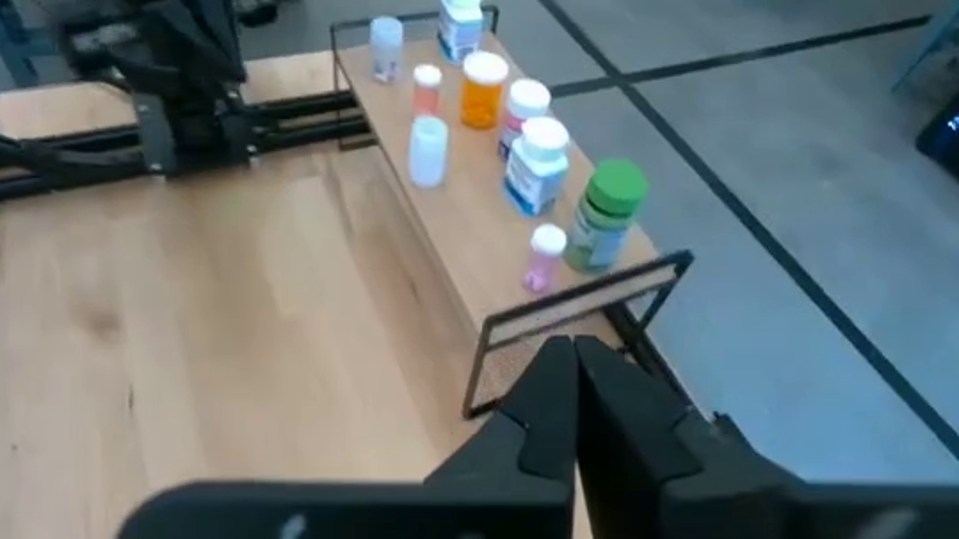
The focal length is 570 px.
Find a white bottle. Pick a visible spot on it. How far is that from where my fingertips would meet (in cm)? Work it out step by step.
Where the fingertips would meet: pixel (566, 363), depth ≈ 10.9 cm
White bottle: pixel (536, 164), depth ≈ 49.7 cm
Forward = object depth - fingertip depth = 49.7 - 10.9 = 38.8 cm
Right of the fingertips ≈ 1.2 cm
Down from the fingertips ≈ -10.6 cm
Straight-line distance = √(forward² + right² + down²) = √(38.8² + 1.2² + (-10.6)²) = 40.2 cm
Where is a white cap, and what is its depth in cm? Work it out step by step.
Location: (484, 66)
Edges: (463, 68), (507, 68)
Span in the image = 507 - 463 = 44 px
Real span ≈ 4.4 cm
Depth = focal length × real span / span in the image = 570 × 4.4 / 44 = 57.0 cm
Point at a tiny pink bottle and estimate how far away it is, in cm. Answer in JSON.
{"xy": [548, 241], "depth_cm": 44.6}
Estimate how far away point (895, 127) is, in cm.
241.0
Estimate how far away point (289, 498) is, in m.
0.035
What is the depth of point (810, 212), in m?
1.990
